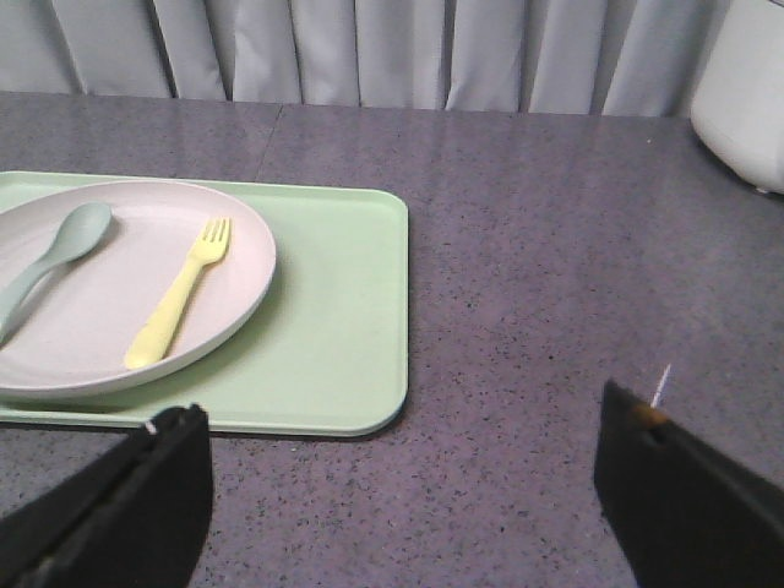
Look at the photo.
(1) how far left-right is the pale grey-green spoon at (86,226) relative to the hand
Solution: 23.5 cm to the left.
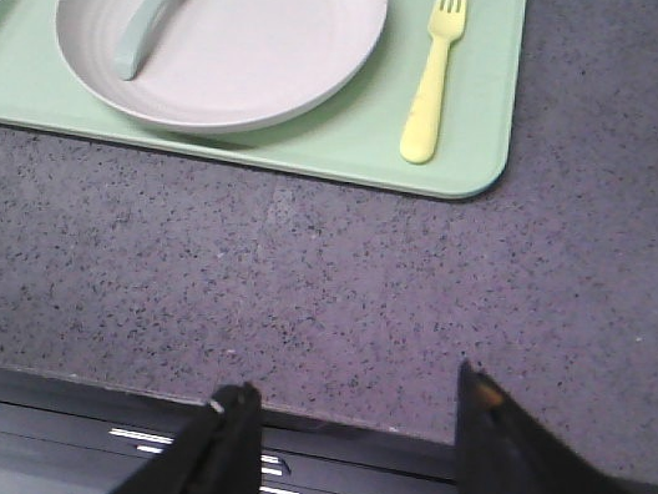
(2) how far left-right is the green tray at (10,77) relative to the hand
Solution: 23.3 cm to the left.
